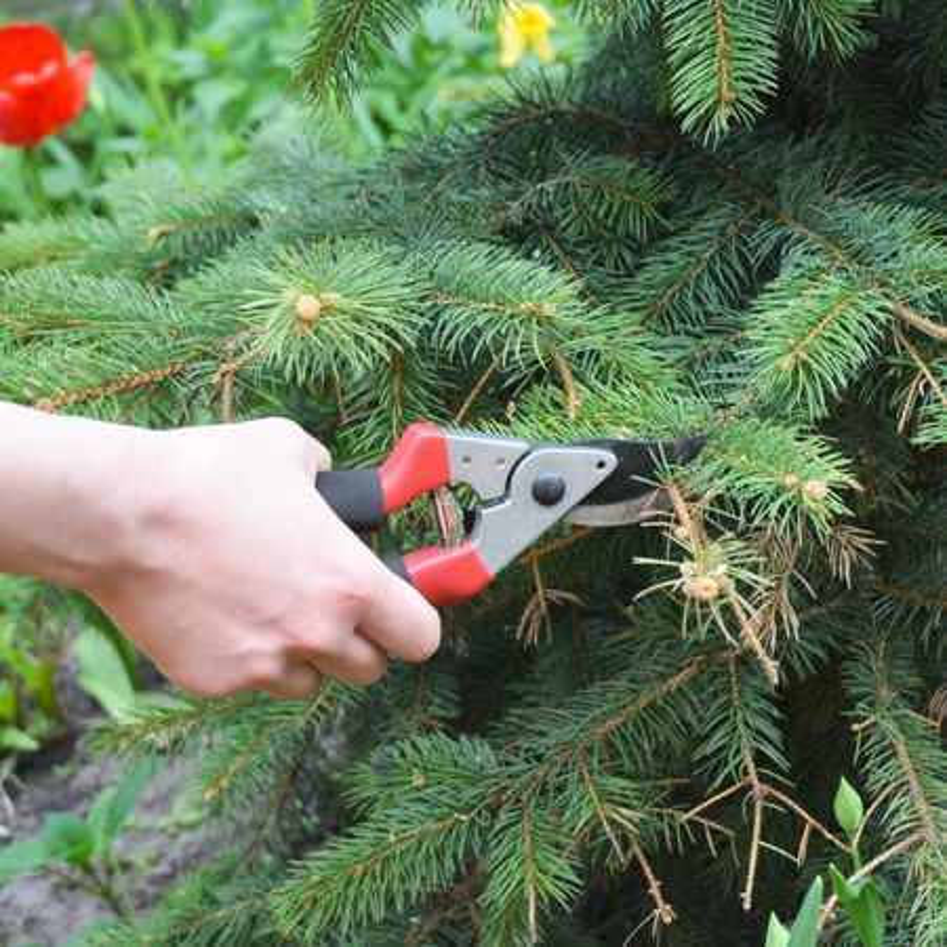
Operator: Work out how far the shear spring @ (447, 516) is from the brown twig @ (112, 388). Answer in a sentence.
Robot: Taking depth into account, the shear spring @ (447, 516) and the brown twig @ (112, 388) are 14.4cm apart.
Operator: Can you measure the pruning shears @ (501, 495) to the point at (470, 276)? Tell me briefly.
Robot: The pruning shears @ (501, 495) and the point at (470, 276) are 9.8cm apart.
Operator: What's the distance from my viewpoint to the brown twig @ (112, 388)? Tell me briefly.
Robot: Measured from the camera, the brown twig @ (112, 388) is 95.8cm away.
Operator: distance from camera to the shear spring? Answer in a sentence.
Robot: The picture puts the shear spring at a depth of 91.4cm.
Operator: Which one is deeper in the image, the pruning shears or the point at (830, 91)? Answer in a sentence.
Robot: Out of the point at (830, 91) and the pruning shears, the one further from the camera is the point at (830, 91).
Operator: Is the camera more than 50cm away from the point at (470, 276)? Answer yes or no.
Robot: Yes
